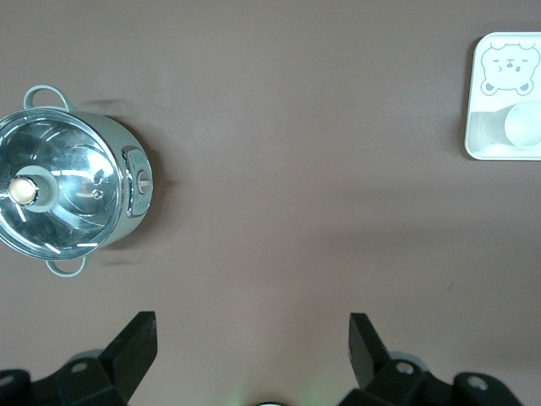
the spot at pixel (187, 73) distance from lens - 0.607m.
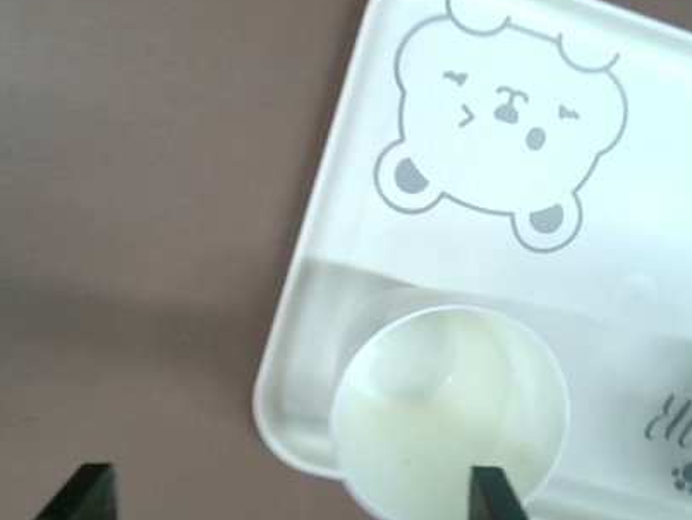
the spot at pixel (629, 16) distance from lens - 0.273m.
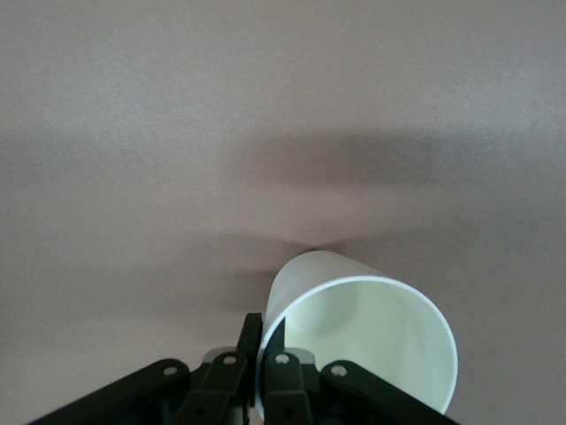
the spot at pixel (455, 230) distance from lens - 0.213m.
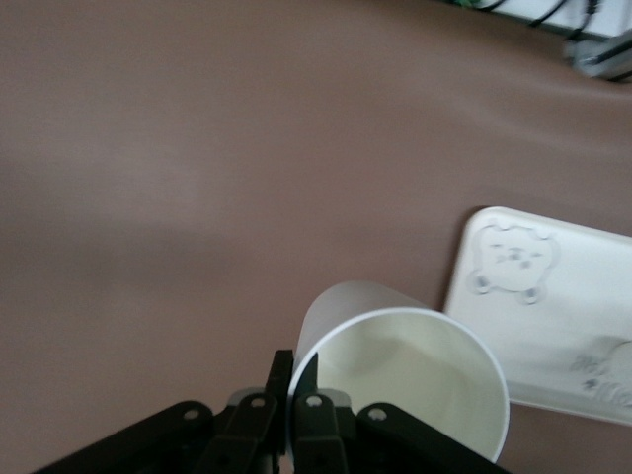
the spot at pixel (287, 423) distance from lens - 0.129m.
